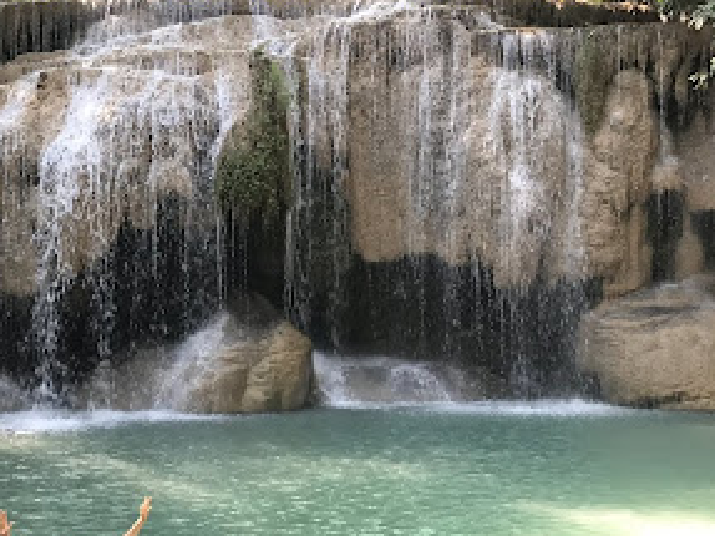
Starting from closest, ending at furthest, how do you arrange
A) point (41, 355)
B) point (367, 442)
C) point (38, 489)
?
point (38, 489) < point (367, 442) < point (41, 355)

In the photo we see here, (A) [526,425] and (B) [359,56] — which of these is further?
(B) [359,56]

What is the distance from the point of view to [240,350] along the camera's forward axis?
14.0 m

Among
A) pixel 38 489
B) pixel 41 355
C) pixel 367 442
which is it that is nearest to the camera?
pixel 38 489

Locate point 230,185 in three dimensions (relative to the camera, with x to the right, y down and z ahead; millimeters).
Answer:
(-1545, -993, 14908)

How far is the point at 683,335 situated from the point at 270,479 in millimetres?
6585

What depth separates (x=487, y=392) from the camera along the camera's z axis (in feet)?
50.3

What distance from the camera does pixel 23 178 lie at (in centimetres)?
1457

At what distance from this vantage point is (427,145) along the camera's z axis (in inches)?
630

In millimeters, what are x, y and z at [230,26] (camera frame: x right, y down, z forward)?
(-1814, -3413, 17575)

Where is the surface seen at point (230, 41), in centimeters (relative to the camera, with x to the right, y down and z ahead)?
(-178, -315, 1728)

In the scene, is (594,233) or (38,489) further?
(594,233)

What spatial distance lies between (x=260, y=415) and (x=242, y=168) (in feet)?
10.4

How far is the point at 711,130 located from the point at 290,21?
600 centimetres

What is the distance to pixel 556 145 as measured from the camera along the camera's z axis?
15.9m

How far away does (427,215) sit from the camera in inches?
628

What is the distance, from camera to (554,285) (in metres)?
15.7

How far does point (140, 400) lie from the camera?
14051 mm

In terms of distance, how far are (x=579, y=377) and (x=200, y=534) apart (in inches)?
324

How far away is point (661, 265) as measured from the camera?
1602 cm

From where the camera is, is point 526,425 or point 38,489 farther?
point 526,425

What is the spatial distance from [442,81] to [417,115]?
54 centimetres

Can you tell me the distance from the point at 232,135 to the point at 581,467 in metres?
6.51
